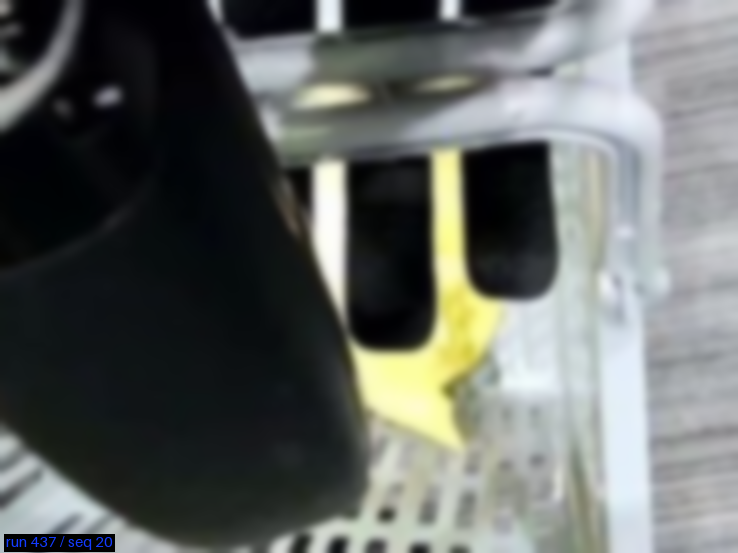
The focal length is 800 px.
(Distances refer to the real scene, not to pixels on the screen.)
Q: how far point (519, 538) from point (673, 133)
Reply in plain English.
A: About 39.8 cm.
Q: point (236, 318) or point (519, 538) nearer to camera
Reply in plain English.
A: It's point (236, 318).
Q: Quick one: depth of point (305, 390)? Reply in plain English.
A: That's 7.9 cm.
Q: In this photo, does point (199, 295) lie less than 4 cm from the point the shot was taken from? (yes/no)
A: No.
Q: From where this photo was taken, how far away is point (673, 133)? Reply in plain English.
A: Roughly 63.0 cm.
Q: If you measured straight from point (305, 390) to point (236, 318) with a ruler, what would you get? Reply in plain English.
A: Approximately 1.4 cm.
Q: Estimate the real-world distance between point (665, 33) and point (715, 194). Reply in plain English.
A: It comes to 14.2 cm.
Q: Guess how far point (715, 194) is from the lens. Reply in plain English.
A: 61.5 cm, roughly.
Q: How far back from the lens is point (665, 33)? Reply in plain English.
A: 64.7 cm.
